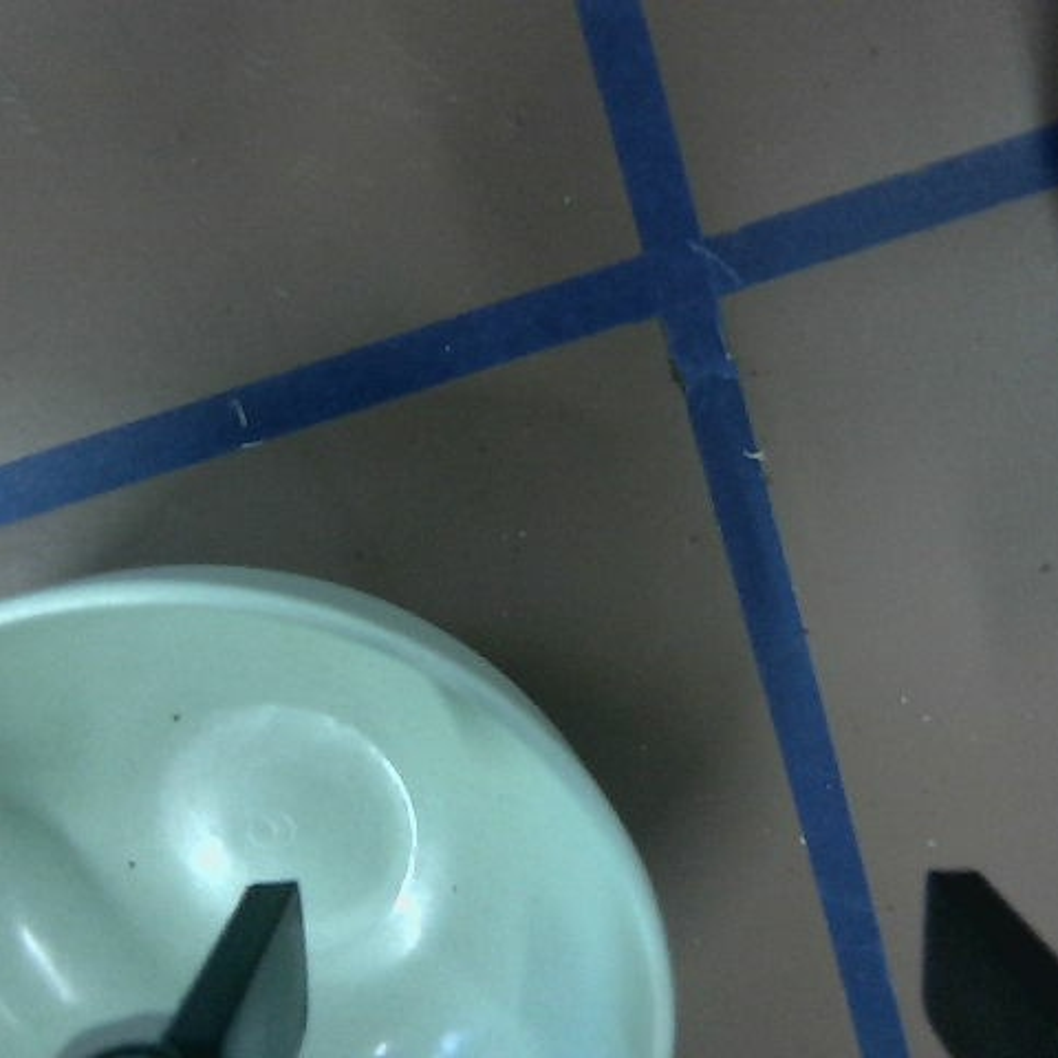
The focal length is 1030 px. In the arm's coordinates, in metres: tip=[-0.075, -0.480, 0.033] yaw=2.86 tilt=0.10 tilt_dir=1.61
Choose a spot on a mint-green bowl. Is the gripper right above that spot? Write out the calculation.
Mint-green bowl: at (65, 772)
Spot straight below the gripper: (606, 898)
Offset right in the image ≈ -0.095 m
Offset up in the image ≈ 0.010 m
Image right, in the arm's axes = (cos(yaw), sin(yaw)) = (cos(2.86), sin(2.86)) = (-0.961, 0.278)
Image up, in the arm's axes = (-sin(yaw), cos(yaw)) = (-0.278, -0.961)
Move = offset right * image right + offset up * image up = -0.095 * (-0.961, 0.278) + 0.010 * (-0.278, -0.961) = (0.089, -0.036) m
New position = tip + move = (-0.075, -0.480) + (0.089, -0.036) = (0.014, -0.516) m
Length of the move = sqrt(0.089^2 + (-0.036)^2) = 0.096 m
Lined up (within 0.02 m)? 0.096 >= 0.02, so no
